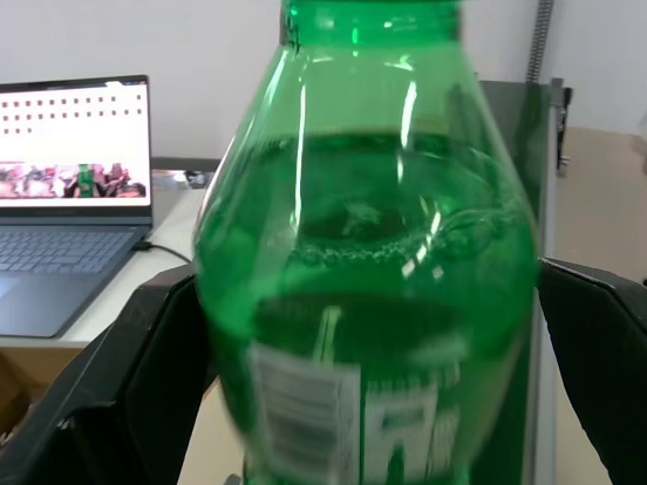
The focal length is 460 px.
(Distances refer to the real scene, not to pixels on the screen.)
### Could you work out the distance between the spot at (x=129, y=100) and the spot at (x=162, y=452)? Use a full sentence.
The direct distance between the spot at (x=129, y=100) and the spot at (x=162, y=452) works out to 0.613m.

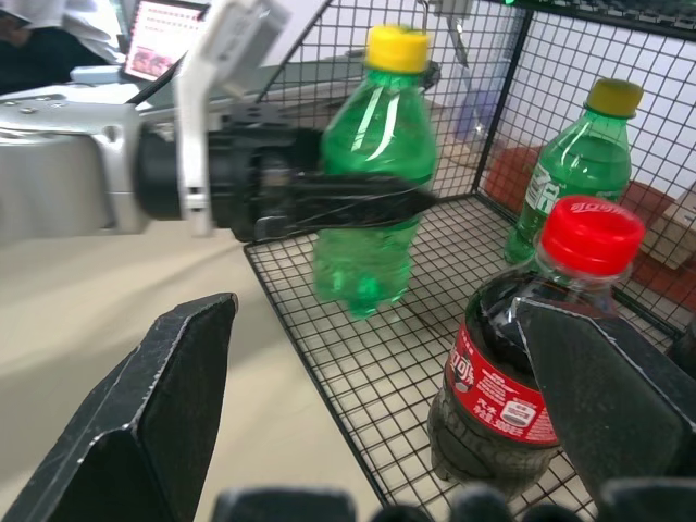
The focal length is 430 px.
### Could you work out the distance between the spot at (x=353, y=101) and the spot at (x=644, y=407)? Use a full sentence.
The direct distance between the spot at (x=353, y=101) and the spot at (x=644, y=407) works out to 0.194m.

